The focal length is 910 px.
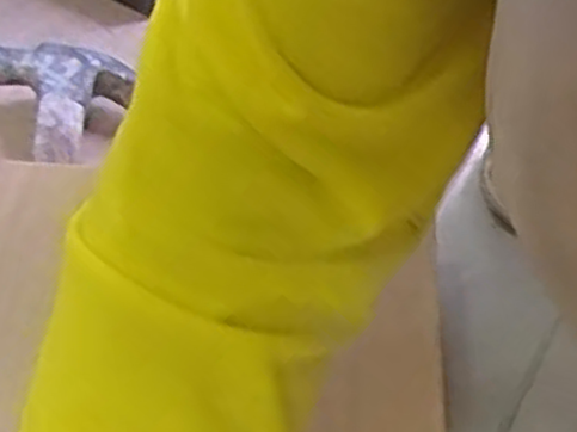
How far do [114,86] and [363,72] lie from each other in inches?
15.25

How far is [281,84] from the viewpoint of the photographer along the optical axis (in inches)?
10.41

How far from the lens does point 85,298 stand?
0.936ft

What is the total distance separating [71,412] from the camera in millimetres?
284

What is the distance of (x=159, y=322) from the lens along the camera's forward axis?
0.28 m

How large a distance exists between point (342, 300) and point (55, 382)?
0.09m

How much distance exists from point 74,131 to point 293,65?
1.138ft

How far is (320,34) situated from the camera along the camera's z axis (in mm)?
251

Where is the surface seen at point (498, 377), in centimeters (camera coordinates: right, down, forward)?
(11.8, 9.0, 51.8)

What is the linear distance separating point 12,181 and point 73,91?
0.10m

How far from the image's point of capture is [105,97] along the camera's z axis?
61.5 centimetres

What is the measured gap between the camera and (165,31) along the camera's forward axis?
0.932ft

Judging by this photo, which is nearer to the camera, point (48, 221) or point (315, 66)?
point (315, 66)

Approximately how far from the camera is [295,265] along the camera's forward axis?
286mm

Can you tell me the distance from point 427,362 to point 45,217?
8.50 inches

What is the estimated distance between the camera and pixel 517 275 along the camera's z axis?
55.1 cm

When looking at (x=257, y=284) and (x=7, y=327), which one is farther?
(x=7, y=327)

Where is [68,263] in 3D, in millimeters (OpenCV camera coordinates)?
(-69, 14, 293)

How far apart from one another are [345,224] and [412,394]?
178mm

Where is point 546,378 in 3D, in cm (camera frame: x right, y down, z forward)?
(14.8, 9.3, 52.6)
